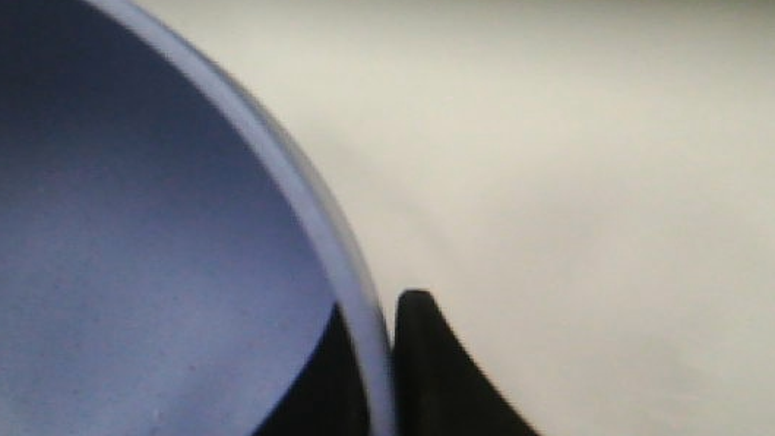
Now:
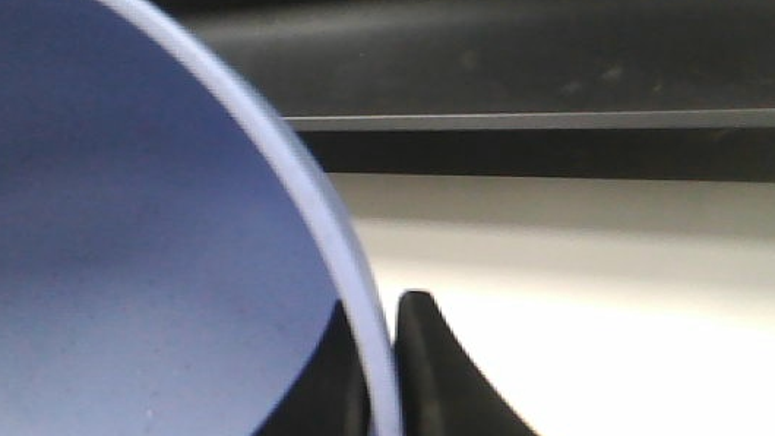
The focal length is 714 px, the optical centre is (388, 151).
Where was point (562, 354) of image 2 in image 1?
[558, 84]
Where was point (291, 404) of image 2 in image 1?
on the gripper
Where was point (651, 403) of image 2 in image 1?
[646, 131]
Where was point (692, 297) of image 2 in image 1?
[707, 23]
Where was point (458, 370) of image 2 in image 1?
on the gripper
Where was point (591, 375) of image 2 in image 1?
[587, 104]
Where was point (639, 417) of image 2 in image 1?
[632, 145]
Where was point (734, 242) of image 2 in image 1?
out of view
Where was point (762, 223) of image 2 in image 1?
out of view
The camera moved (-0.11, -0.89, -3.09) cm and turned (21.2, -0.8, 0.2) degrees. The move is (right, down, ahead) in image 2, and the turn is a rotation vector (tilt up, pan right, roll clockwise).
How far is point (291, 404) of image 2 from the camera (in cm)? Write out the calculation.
Match in image 1: it moves with the camera, so can't triangulate
Depth by eye ≈ 8.1 cm
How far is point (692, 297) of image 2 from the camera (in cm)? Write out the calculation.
Match in image 1: (707, 23)
Lens distortion: small
Corrected for the turn = (707, 23) rotated by (-21.2, 0.8, -0.2) degrees = (720, 289)
Shift in x = 720 - 692 = 28 px
Pixels from centre = 720 - 388 = 332 px
Depth = (focal length · move right - pixels from centre · move ahead) / shift = (714 · (-0.11) - 332 · (-3.09)) / 28 = (-78.54 - (-1025.88)) / 28 = 947.34 / 28 = 33.8 cm
